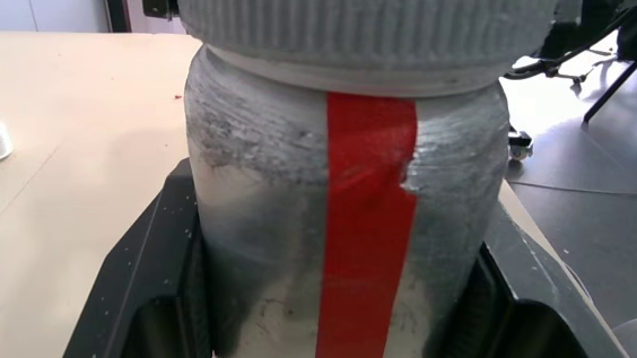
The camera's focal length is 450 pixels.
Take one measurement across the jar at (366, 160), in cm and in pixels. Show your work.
Physical size ≈ 4.3 cm
Endpoints: (190, 160), (506, 160)
Size in the image = 506 − 190 = 316 px
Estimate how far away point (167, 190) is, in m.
0.073
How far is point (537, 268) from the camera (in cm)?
6.0
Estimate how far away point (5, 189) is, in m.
0.332
